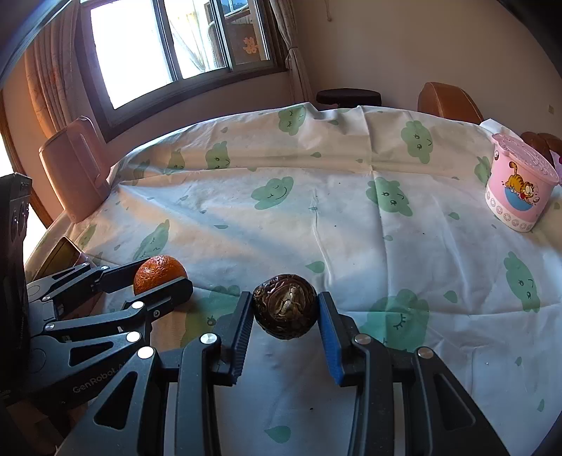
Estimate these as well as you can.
### To tow the tangerine at pixel x=158, y=269 over to the dark brown wrinkled fruit at pixel x=285, y=306, which way should the robot drag it, right or left? Format: JSON
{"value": "right"}

### With zero at the image's left edge, would a horizontal ruler reading at the tangerine at pixel x=158, y=269 exceed one at the dark brown wrinkled fruit at pixel x=285, y=306? Format: JSON
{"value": "no"}

